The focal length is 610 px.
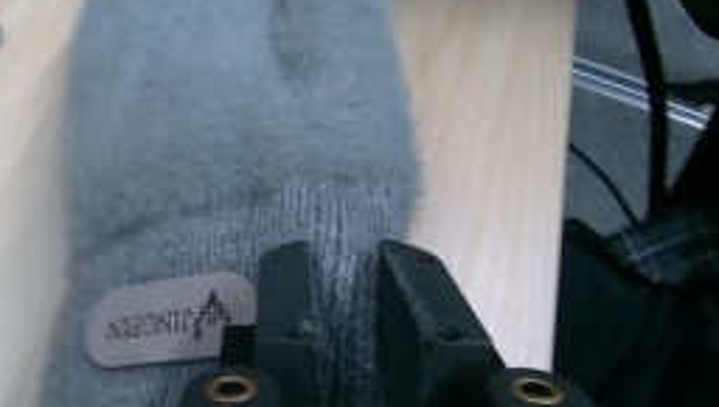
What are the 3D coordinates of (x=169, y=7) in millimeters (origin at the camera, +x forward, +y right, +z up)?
(173, -54, 56)

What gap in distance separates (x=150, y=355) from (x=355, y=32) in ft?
0.363

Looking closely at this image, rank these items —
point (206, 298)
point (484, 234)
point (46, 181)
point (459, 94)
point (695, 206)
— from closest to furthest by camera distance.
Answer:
point (206, 298), point (46, 181), point (484, 234), point (459, 94), point (695, 206)

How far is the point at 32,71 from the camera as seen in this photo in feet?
0.751

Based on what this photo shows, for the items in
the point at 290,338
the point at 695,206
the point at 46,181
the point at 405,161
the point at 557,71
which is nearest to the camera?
the point at 290,338

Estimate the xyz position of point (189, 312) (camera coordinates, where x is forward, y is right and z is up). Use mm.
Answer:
(109, -31, -20)

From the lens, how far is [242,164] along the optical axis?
0.140 metres

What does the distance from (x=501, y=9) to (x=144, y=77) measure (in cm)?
21.2

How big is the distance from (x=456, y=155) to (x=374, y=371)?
6.40 inches

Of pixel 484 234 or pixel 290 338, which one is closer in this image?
pixel 290 338

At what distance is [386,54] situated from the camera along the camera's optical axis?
178 millimetres

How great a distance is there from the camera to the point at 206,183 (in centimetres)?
13.8

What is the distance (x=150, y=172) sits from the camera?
142 mm

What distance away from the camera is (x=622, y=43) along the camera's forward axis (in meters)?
1.444

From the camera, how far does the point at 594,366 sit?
12.48 inches

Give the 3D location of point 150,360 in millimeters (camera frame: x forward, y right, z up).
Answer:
(100, -36, -27)

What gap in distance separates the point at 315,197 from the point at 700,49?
1.551 m

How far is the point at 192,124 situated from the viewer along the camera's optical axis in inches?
5.79

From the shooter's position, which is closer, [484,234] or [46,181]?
[46,181]

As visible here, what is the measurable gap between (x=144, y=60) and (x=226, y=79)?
2.5 cm

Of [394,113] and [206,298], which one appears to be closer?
[206,298]

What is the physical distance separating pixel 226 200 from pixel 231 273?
0.98 inches

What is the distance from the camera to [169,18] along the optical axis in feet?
0.559
